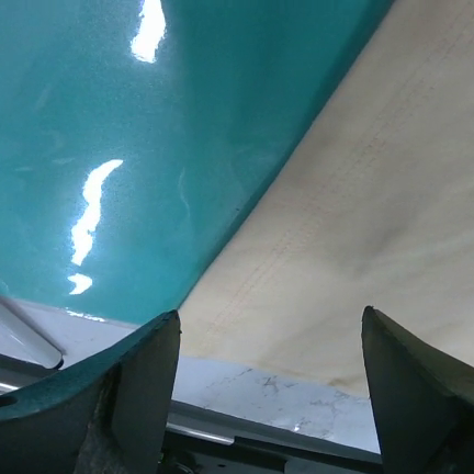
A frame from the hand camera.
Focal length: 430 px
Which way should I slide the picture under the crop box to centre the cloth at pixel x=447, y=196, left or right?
Left
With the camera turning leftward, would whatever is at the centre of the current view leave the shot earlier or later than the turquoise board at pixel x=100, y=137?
Earlier
